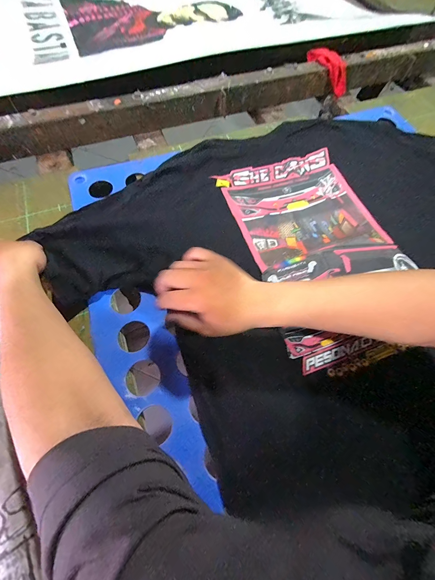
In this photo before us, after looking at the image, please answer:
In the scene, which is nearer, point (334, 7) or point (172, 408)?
point (172, 408)

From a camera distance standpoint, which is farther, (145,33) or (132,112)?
(145,33)

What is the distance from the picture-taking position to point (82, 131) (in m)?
0.481

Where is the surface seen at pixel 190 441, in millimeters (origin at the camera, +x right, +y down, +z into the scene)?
(-30, 164, 269)

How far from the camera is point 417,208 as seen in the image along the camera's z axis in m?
0.429

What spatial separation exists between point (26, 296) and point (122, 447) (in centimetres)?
17.9

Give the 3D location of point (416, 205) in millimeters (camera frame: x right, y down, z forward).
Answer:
(343, -147, 429)

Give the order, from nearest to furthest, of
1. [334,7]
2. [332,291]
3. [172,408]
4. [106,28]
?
[332,291] < [172,408] < [106,28] < [334,7]

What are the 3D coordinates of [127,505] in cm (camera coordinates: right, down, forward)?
(-4.7, 11.4, 13.1)

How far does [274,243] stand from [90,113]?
420 mm

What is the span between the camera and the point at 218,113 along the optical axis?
54.9 cm

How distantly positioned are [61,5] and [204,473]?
1.186 m

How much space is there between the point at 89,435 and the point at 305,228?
377mm

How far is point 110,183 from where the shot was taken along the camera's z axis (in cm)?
42.9

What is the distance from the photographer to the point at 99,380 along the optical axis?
0.212 m

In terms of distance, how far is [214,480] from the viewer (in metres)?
0.254

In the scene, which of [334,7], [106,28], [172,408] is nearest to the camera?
[172,408]

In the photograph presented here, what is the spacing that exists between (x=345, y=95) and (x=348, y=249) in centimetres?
48.7

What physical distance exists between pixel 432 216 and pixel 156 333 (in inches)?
19.01

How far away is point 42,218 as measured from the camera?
0.399m

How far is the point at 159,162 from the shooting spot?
17.58 inches

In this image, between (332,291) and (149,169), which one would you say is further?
(149,169)

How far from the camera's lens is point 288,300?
24.7 cm
